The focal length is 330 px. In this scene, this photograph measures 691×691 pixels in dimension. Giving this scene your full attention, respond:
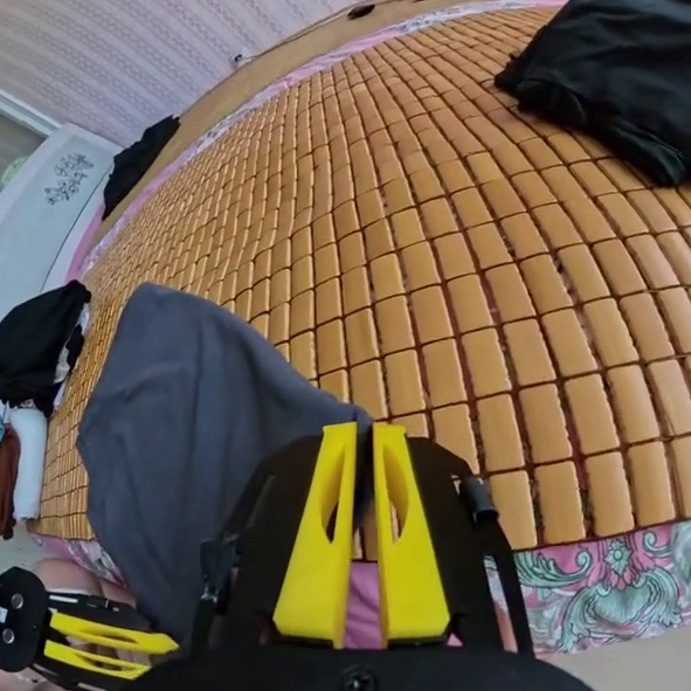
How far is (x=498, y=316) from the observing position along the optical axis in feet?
0.586

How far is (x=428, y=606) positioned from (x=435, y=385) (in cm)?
13.7

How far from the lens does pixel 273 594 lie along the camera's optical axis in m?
0.053

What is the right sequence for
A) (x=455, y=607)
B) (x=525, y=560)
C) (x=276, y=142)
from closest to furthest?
(x=455, y=607) → (x=525, y=560) → (x=276, y=142)

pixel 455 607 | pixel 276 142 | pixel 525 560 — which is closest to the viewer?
pixel 455 607

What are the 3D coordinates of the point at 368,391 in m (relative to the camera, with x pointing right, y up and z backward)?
(0.014, -0.027, -0.199)

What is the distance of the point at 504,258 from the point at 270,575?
0.207 meters

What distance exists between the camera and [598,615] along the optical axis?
0.094 meters

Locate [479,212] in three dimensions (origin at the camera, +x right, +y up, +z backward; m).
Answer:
(0.093, 0.098, -0.217)

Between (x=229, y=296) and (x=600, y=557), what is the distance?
363 millimetres

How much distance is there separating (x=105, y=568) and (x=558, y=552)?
0.528m

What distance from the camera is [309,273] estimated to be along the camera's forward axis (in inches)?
10.88

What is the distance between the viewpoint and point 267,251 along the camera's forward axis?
0.328 m

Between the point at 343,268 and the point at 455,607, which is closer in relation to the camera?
the point at 455,607

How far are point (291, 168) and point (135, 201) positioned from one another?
86.7 centimetres

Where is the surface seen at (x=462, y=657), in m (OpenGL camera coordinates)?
(0.020, -0.050, -0.035)

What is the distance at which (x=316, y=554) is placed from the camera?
2.46 inches

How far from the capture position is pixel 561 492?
0.403 ft

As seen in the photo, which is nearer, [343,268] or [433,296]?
[433,296]

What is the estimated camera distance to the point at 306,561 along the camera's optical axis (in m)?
0.061

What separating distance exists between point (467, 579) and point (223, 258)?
39.8 centimetres

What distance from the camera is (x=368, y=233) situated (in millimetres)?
258
